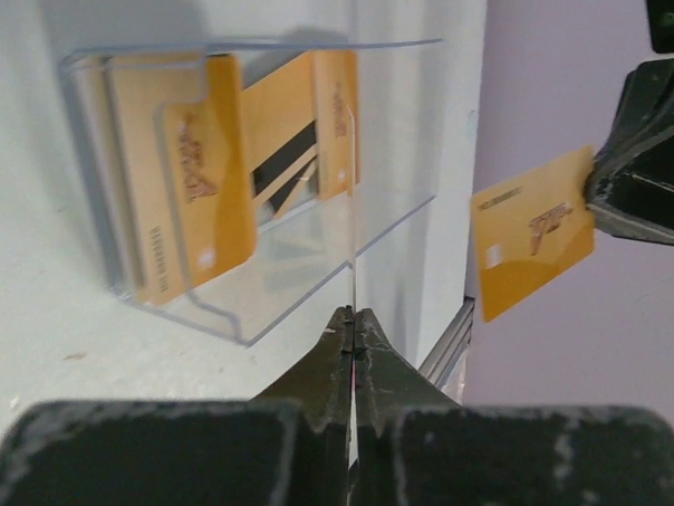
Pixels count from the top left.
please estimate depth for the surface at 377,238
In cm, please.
39.6 centimetres
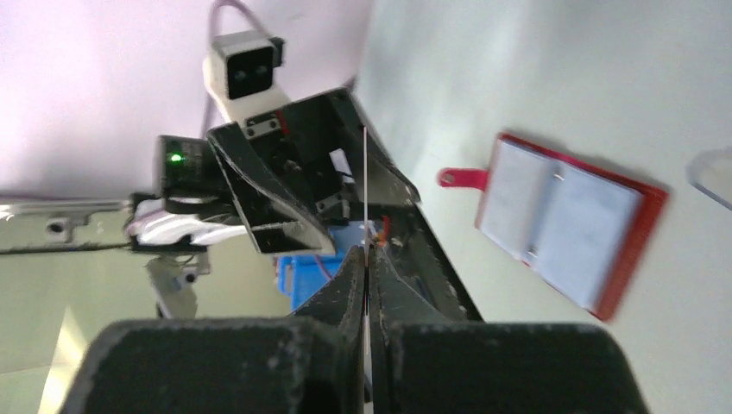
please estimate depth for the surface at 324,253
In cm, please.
24.7 centimetres
